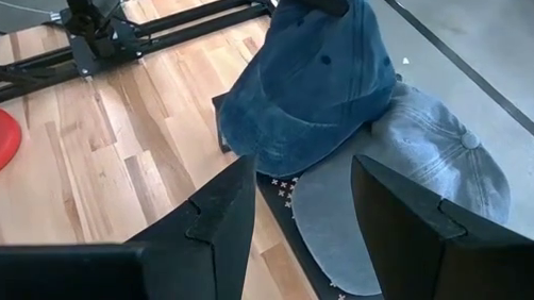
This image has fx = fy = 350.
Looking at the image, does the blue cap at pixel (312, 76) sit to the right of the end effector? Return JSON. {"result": true}
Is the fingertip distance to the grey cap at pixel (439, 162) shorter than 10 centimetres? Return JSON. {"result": false}
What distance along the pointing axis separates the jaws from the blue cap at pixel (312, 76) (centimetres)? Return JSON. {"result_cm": 26.8}
